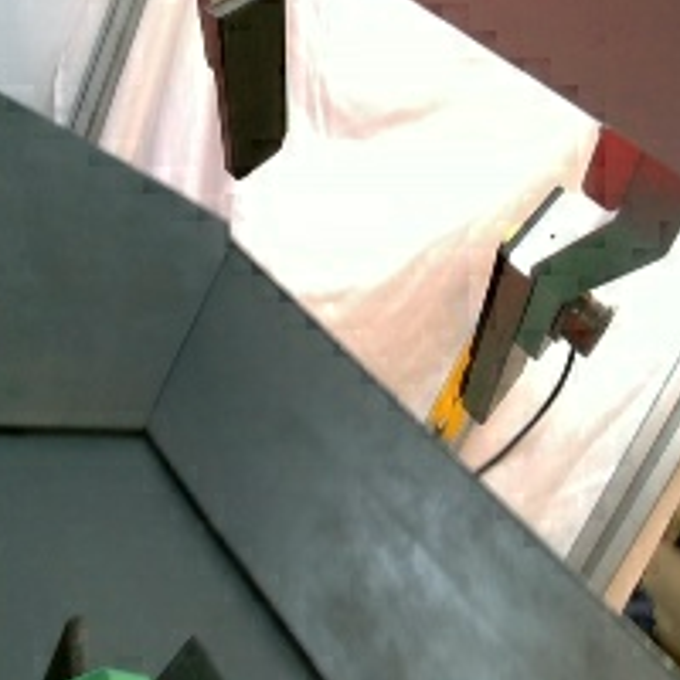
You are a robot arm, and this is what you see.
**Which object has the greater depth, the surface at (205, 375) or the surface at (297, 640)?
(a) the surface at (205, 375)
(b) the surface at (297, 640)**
a

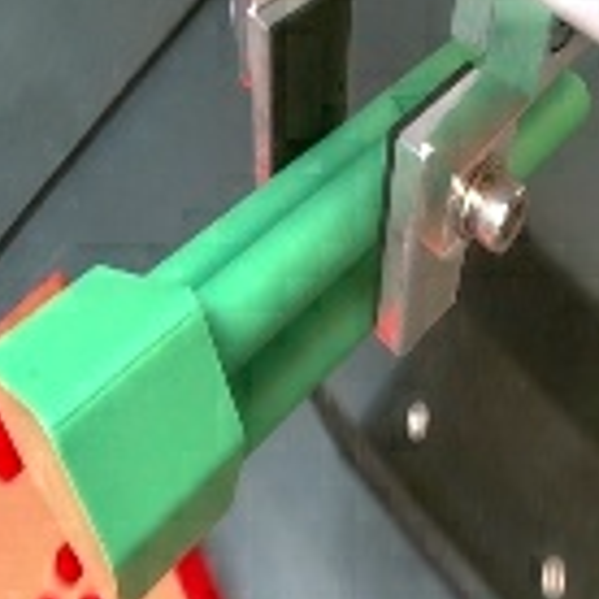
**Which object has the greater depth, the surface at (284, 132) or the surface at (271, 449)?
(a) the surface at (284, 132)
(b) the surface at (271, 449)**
b

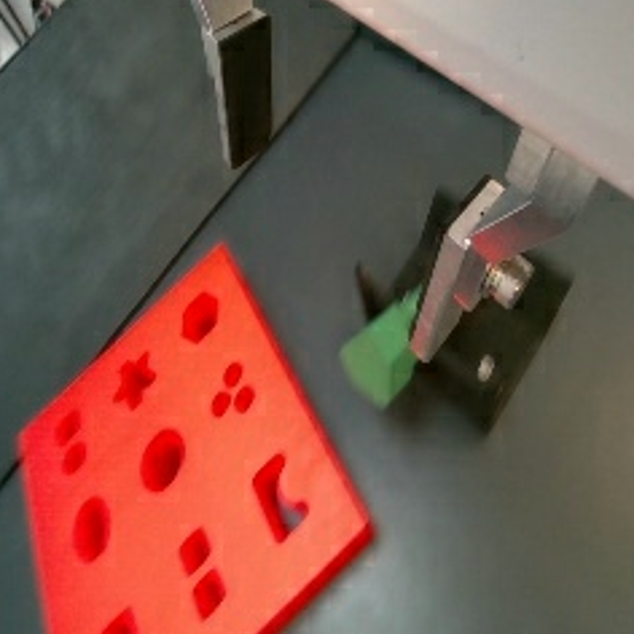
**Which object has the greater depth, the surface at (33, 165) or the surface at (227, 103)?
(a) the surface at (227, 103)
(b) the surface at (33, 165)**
b

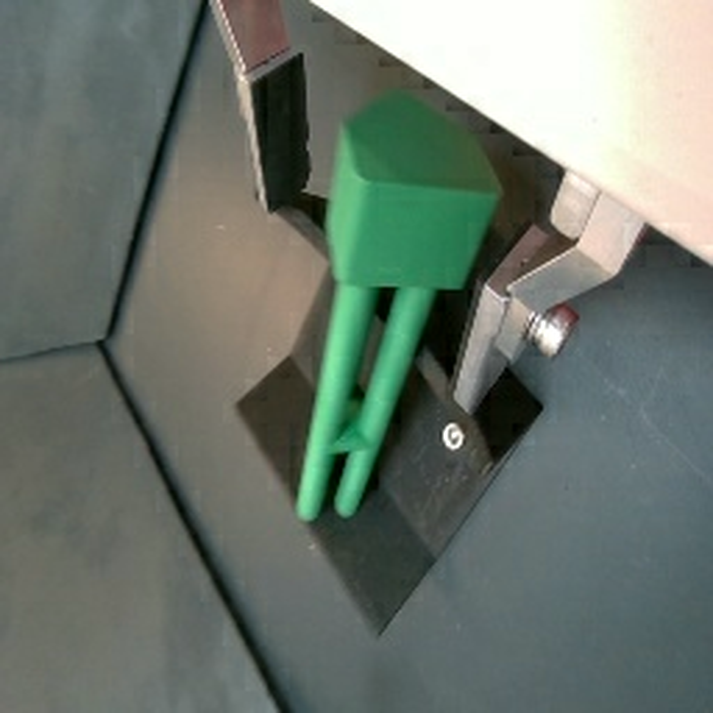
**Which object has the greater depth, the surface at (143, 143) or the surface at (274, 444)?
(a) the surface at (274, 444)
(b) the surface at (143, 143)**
b

